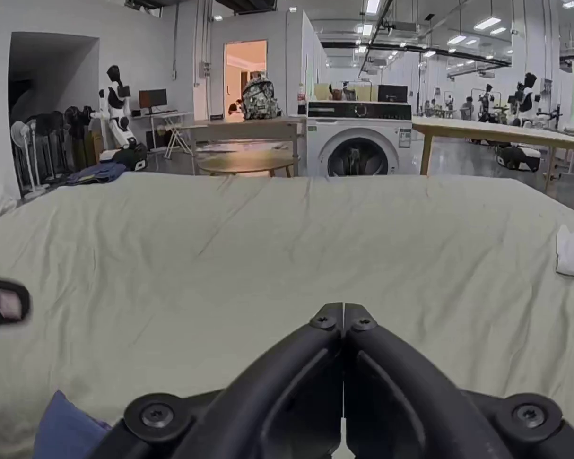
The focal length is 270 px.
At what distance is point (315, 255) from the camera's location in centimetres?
49.3

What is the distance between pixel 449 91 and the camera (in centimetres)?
576.6

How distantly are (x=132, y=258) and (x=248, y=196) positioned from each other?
0.391 meters

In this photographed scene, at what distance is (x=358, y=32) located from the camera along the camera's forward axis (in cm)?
642.6

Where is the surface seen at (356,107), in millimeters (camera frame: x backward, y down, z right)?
(-1275, -640, 353)

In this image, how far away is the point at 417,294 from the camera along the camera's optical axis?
1.208ft

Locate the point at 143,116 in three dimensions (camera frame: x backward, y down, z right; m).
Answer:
(-4.702, -2.095, -3.006)

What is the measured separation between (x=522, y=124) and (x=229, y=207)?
4.403 metres

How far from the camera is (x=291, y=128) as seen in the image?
4.995 ft

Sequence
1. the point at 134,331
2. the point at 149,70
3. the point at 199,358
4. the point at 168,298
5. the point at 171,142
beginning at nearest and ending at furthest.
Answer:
the point at 199,358
the point at 134,331
the point at 168,298
the point at 171,142
the point at 149,70

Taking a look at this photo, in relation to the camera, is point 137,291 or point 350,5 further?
point 350,5

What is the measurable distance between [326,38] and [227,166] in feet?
24.790

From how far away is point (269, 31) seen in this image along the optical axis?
5143 millimetres

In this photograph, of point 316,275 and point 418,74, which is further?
point 418,74

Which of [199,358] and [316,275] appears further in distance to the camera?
[316,275]

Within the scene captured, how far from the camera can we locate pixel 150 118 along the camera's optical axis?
491.7 cm

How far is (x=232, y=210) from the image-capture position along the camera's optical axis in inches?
27.81

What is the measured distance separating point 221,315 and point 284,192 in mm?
501

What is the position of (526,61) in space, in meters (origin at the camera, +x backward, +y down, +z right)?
(-3.405, -3.610, 5.194)

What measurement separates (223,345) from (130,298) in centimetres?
19.4

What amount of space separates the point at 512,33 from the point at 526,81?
10.599 ft

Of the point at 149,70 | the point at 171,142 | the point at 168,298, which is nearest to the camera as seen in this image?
the point at 168,298

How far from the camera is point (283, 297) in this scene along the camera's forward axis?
1.328 feet
